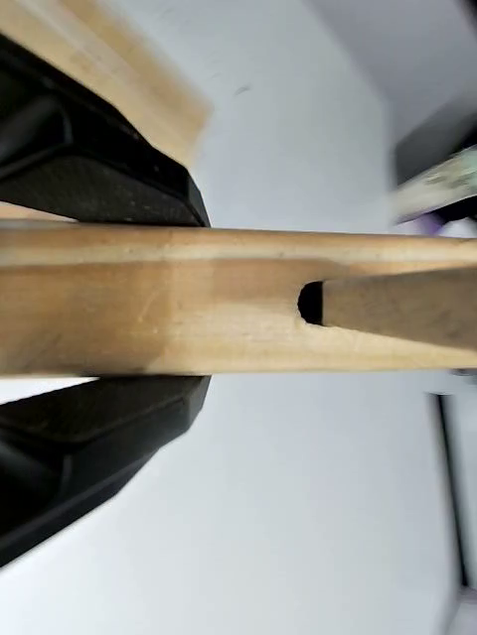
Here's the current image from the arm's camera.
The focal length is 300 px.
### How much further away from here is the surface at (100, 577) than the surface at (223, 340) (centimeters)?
9.6

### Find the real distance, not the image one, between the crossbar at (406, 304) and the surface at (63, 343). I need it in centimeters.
7.9

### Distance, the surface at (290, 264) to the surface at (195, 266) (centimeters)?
2.7

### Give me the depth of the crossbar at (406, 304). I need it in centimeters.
5.4

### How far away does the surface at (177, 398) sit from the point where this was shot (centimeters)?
7.2

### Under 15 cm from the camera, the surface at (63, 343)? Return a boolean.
True

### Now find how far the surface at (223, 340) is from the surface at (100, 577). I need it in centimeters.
19.3

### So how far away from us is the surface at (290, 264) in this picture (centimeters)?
8.5

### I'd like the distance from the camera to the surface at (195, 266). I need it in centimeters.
8.2

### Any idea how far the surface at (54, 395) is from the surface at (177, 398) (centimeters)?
2.9

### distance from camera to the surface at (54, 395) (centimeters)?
7.2

